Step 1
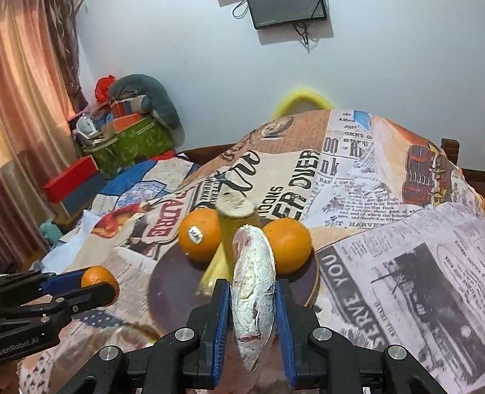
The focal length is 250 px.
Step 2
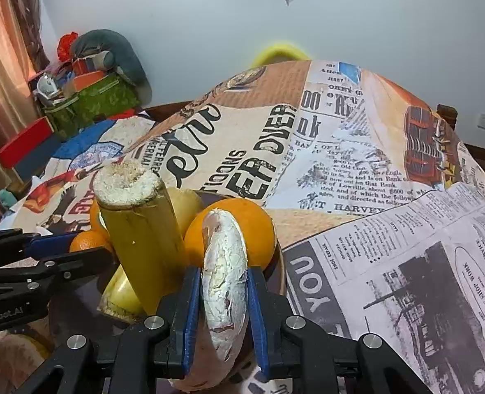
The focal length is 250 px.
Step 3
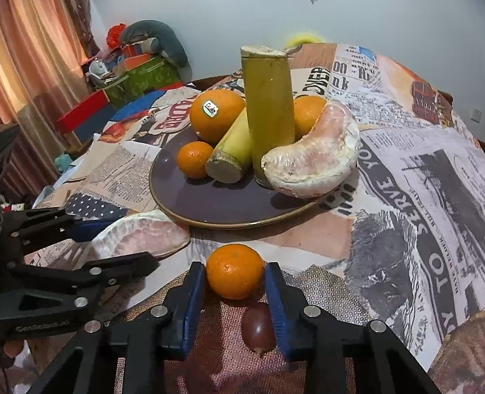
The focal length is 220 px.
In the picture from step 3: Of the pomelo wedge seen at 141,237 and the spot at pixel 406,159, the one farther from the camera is the spot at pixel 406,159.
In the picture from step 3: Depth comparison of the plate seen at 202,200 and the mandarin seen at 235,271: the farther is the plate.
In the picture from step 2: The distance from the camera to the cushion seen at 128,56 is 130cm.
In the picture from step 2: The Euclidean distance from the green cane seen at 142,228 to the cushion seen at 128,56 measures 164cm.
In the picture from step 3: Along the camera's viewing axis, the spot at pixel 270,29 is 111cm out.
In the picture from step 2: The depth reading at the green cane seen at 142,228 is 10cm.
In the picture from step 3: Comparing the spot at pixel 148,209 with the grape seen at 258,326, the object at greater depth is the spot at pixel 148,209.
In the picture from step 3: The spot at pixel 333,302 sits 11cm from the camera.
